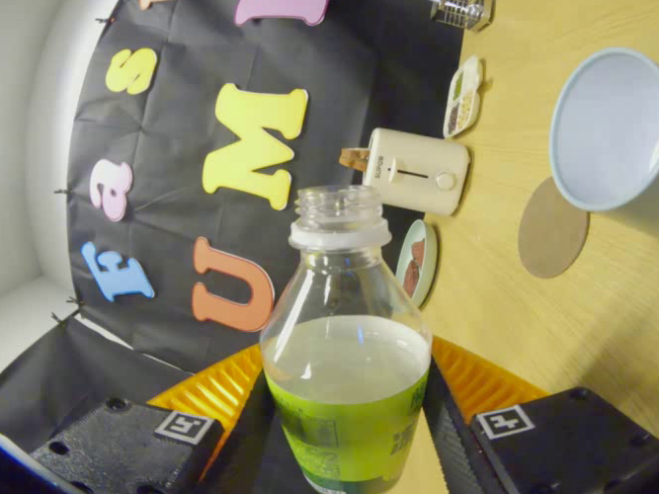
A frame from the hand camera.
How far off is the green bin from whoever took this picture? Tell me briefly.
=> I can't see the green bin here.
Looking at the picture, what's the actual width of the cream toaster? Tell me briefly.
=> Measured across, the cream toaster comes to 16.0 cm.
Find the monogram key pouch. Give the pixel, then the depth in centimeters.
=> No monogram key pouch in view, so I can't say.
